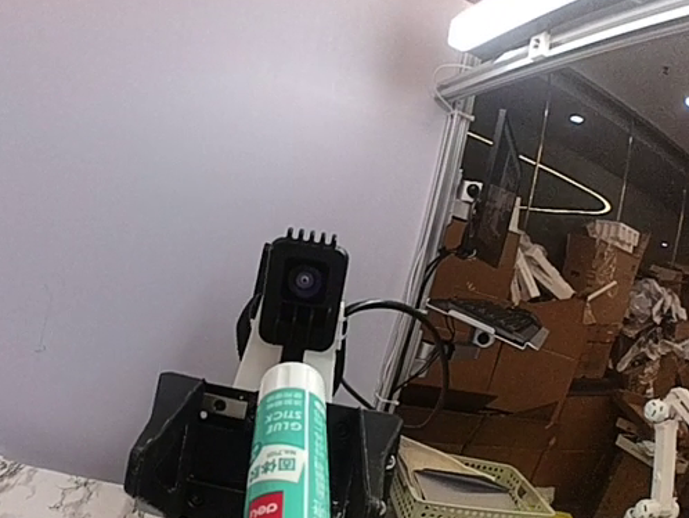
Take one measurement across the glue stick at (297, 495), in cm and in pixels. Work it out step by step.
Physical size ≈ 1.8 cm
Edges: (246, 495), (328, 495)
Size in the image = 328 − 246 = 82 px
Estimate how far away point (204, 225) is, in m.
0.679
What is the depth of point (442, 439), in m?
2.181
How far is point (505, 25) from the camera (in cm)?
44.0
